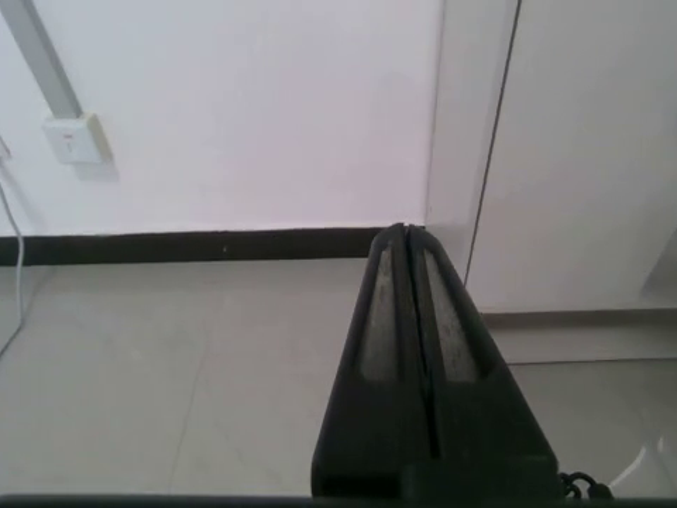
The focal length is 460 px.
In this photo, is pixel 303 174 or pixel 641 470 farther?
pixel 303 174

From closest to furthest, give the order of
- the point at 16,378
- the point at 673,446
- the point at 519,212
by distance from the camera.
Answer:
the point at 519,212 → the point at 673,446 → the point at 16,378

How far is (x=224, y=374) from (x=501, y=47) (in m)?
0.506

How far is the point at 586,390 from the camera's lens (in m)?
0.589

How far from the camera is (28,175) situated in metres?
0.682

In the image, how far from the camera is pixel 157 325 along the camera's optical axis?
0.690 meters

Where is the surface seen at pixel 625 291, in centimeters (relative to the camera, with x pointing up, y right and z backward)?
(-4.5, 34.3, -53.0)

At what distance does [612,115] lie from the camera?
379mm

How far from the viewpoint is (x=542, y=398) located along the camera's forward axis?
1.912ft

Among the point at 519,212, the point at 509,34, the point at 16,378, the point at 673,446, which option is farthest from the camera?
the point at 16,378

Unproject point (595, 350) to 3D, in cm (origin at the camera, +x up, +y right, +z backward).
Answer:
(-13.4, 35.7, -61.8)

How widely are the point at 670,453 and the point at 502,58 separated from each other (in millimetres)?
509

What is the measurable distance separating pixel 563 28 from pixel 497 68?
0.053m

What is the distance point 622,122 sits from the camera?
0.384 meters

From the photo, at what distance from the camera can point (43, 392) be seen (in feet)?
2.042

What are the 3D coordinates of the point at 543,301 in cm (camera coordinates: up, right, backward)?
(-5.6, 24.5, -53.7)

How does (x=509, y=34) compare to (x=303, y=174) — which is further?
(x=303, y=174)

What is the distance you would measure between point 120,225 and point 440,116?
50.6cm

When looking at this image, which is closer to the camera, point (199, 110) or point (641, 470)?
point (641, 470)

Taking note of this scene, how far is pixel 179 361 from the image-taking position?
0.644 metres

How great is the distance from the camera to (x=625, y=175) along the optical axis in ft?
1.380

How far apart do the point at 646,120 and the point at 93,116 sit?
636 millimetres

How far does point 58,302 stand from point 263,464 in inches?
16.61
